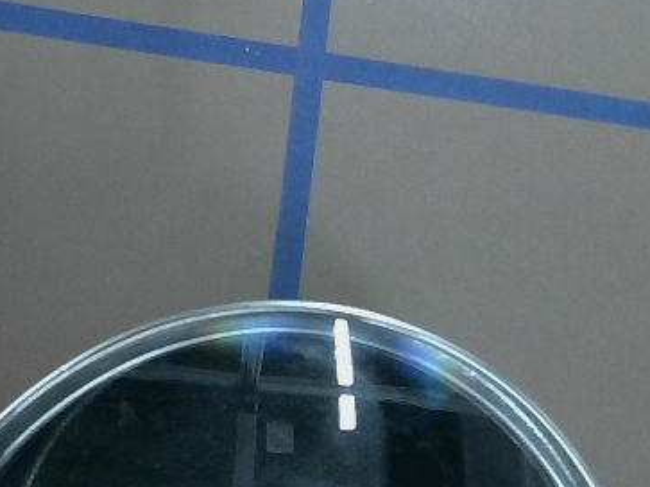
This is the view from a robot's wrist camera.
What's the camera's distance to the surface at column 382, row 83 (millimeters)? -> About 291 mm.
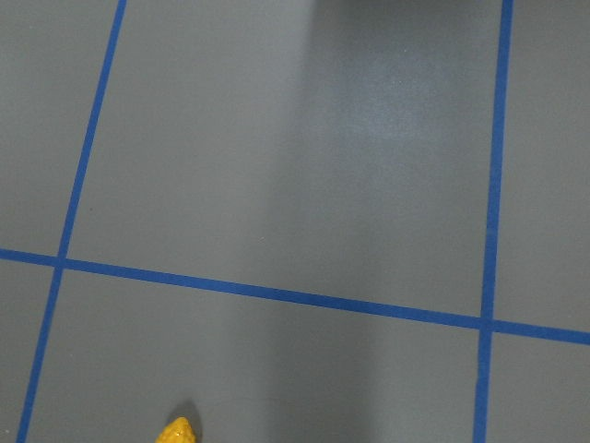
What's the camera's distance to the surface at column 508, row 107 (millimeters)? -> About 387 mm.
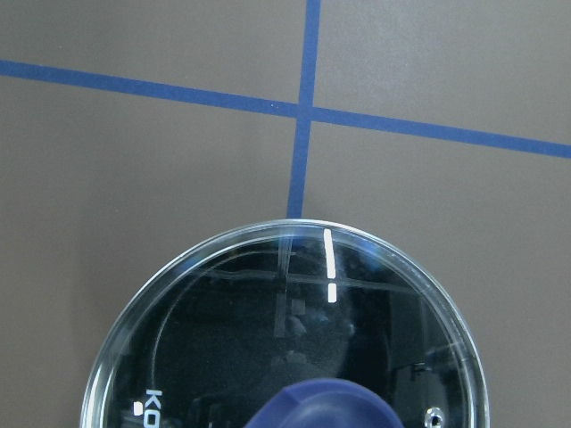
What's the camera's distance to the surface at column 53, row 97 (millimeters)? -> About 262 mm.
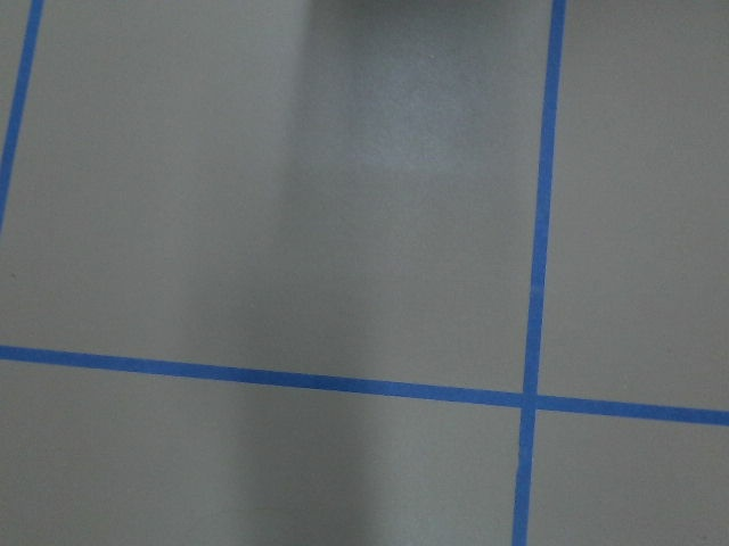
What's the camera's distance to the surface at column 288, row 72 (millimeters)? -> About 393 mm.
